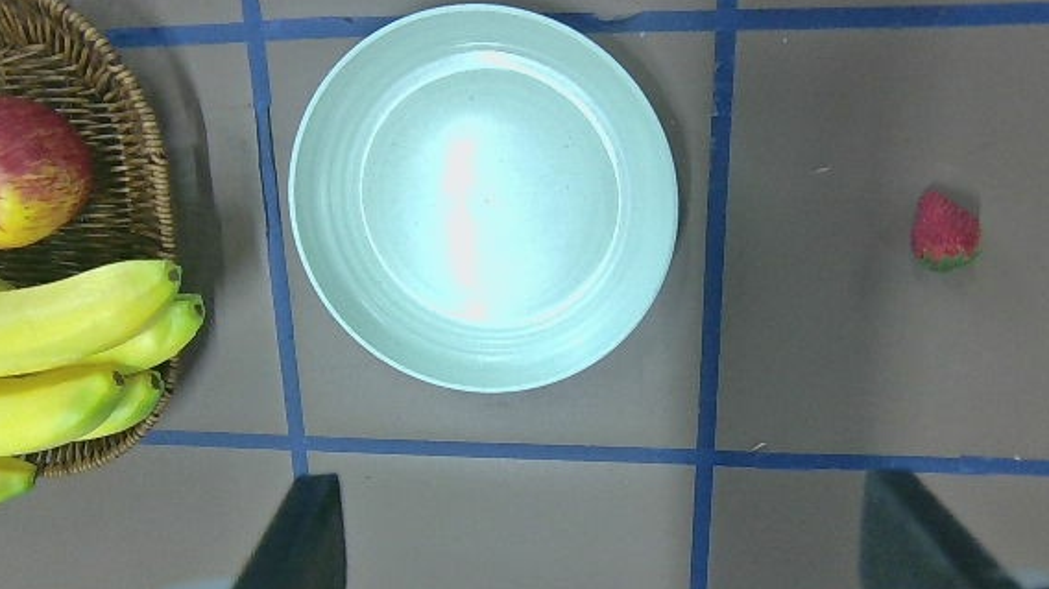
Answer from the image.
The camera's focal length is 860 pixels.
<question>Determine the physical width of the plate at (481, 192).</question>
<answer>Side to side, the width of the plate at (481, 192) is about 19.8 cm.</answer>
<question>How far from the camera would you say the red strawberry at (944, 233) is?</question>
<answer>The red strawberry at (944, 233) is at a depth of 41.0 cm.</answer>
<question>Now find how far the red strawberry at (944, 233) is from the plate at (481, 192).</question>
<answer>A string stretched from the plate at (481, 192) to the red strawberry at (944, 233) would measure 22.8 cm.</answer>
